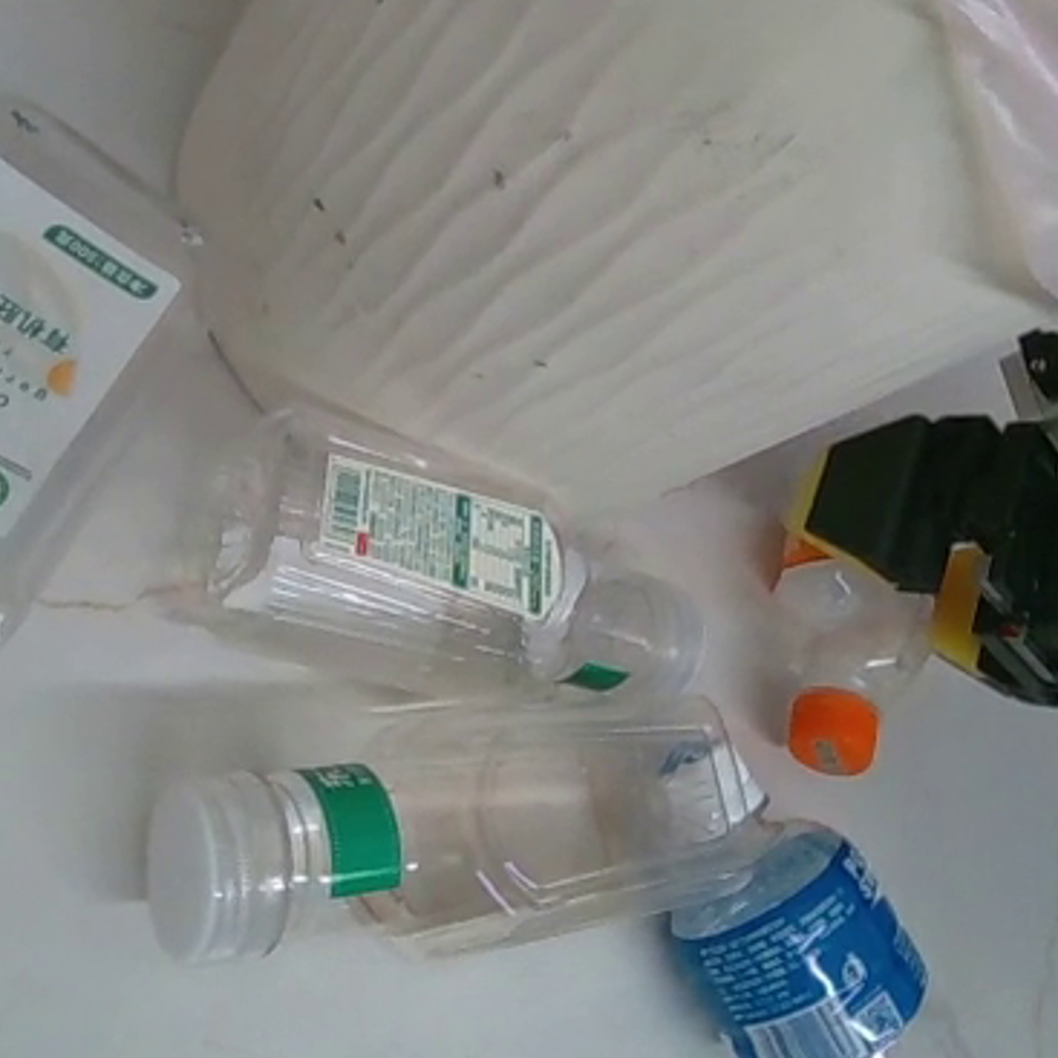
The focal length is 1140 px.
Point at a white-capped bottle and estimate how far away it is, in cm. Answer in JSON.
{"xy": [485, 825], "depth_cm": 33.6}
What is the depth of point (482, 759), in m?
0.345
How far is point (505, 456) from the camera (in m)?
0.324
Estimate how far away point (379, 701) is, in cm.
33.5
